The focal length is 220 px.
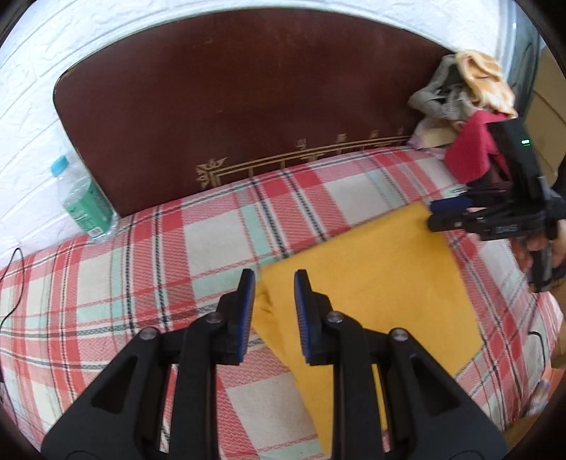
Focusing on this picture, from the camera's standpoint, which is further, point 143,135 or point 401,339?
point 143,135

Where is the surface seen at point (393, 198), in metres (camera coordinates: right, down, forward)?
(0.176, -0.040, 0.290)

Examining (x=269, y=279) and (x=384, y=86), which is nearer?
(x=269, y=279)

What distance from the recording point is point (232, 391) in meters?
0.16

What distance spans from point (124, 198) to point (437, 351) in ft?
1.50

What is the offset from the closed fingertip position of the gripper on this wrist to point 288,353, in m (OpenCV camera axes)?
(0.013, 0.084, 0.046)

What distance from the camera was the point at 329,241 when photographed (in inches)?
9.07

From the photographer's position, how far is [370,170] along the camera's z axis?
322mm

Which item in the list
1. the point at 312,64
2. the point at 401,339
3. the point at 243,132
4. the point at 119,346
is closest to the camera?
the point at 401,339

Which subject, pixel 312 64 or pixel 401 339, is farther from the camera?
pixel 312 64

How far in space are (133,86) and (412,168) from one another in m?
0.44

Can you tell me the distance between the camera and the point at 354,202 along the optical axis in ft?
0.94

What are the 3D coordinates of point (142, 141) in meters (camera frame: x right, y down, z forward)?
(-0.170, -0.107, 0.227)

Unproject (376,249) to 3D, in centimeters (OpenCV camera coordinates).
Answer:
(11.3, 2.7, 22.2)

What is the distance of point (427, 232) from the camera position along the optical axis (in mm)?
229

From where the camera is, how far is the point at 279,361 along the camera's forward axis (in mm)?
181

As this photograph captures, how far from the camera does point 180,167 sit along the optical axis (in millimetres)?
283

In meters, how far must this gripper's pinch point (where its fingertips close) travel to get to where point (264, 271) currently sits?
0.08

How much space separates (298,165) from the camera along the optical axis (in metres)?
0.33

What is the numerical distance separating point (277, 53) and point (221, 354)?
0.927ft

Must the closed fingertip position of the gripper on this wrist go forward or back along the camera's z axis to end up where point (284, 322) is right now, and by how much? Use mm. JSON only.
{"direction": "forward", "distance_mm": 60}

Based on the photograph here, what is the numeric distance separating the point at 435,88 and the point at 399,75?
75 millimetres

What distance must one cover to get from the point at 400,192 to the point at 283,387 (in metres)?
0.30

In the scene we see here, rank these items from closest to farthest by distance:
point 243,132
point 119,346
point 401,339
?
point 401,339 → point 119,346 → point 243,132

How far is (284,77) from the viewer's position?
0.23 meters

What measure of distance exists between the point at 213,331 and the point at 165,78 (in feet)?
0.83

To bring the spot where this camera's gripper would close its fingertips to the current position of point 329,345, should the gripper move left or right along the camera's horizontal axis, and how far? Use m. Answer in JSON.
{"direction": "right", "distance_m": 0.020}
